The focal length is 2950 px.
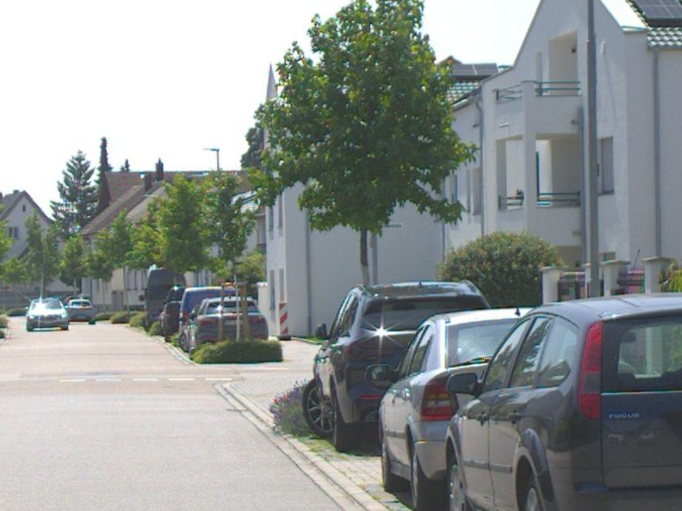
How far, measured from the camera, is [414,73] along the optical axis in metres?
34.8

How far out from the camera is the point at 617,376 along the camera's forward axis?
49.1 ft

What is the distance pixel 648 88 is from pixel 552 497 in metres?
57.4

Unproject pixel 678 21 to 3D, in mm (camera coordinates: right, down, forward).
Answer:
(8417, -5791, 74190)

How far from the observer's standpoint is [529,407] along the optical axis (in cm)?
1666

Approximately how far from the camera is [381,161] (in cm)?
3515

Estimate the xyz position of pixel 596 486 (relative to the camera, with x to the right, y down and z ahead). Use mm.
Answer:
(1275, 1145, 14772)

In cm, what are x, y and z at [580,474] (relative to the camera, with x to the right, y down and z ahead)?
(120, 109, 1478)

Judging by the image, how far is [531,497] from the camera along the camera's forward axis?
52.6 ft

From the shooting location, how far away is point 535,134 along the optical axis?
77.5m

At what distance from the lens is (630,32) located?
243 ft

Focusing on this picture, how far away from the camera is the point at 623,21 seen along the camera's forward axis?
74.7 meters

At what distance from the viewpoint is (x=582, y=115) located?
75.9 m
